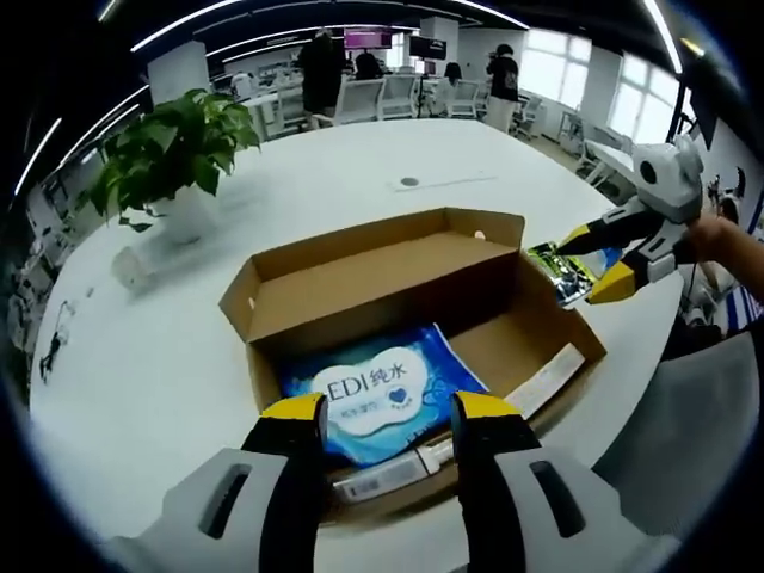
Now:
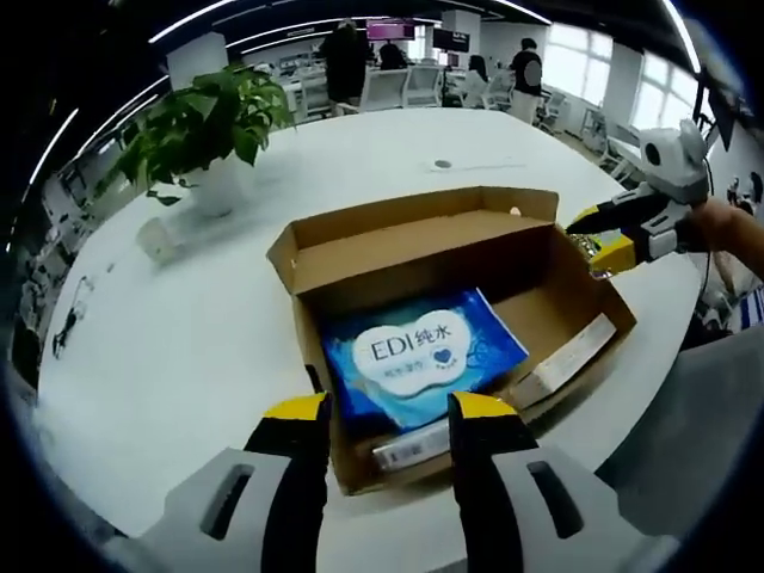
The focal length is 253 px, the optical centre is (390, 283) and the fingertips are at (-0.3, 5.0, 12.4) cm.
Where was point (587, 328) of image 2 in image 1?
[554, 360]
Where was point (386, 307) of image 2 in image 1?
[343, 345]
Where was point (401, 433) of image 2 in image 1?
[360, 469]
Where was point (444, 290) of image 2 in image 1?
[404, 326]
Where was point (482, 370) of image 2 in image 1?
[438, 409]
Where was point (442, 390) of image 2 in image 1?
[398, 429]
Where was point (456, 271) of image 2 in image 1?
[415, 306]
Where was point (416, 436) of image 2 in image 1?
[374, 471]
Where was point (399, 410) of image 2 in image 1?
[357, 447]
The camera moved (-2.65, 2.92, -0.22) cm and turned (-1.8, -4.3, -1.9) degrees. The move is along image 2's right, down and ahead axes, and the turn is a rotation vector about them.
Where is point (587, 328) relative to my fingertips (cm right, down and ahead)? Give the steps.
In image 1: (554, 360)
Lens distortion: too large to triangulate
Estimated depth ≈ 18.7 cm
Right of the camera ≈ 19.2 cm
Down from the camera ≈ 4.4 cm
Offset = (right, down, depth) - fingertips = (19.2, 4.4, 18.7) - (-0.3, 5.0, 12.4) = (19.5, -0.6, 6.3) cm
Would closing now pinch that exact spot? no
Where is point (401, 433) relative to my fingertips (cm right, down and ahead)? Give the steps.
In image 1: (360, 469)
Lens distortion: too large to triangulate
Estimated depth ≈ 18.2 cm
Right of the camera ≈ 0.9 cm
Down from the camera ≈ 12.4 cm
Offset = (right, down, depth) - fingertips = (0.9, 12.4, 18.2) - (-0.3, 5.0, 12.4) = (1.2, 7.4, 5.8) cm
Would closing now pinch that exact spot? no
